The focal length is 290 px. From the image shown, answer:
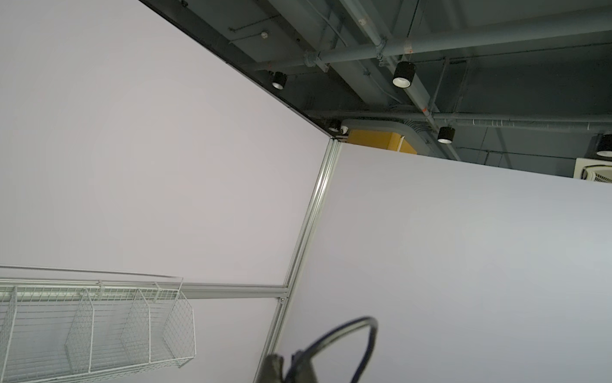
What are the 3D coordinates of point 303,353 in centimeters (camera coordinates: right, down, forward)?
(-0.1, 4.7, 8.9)

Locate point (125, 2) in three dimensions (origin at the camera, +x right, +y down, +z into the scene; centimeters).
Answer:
(-35.0, -33.9, 54.8)

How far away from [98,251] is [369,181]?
2.584ft

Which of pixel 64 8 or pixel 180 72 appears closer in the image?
pixel 64 8

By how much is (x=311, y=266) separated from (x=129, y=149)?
689 mm

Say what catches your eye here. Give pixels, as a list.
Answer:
- black cable (363, 365)

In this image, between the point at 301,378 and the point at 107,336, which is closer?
the point at 301,378

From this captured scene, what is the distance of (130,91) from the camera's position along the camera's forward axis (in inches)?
22.88

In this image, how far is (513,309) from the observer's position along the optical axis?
70.4cm

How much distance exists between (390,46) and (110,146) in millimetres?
2460

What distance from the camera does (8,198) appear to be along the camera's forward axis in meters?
0.47

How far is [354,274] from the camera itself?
3.110 ft

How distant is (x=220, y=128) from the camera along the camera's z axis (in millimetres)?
752

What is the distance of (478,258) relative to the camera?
2.513ft

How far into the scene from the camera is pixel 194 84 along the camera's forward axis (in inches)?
26.73

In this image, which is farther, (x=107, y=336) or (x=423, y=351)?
(x=423, y=351)

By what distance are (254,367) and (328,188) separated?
26.39 inches

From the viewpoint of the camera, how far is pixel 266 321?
3.391 ft
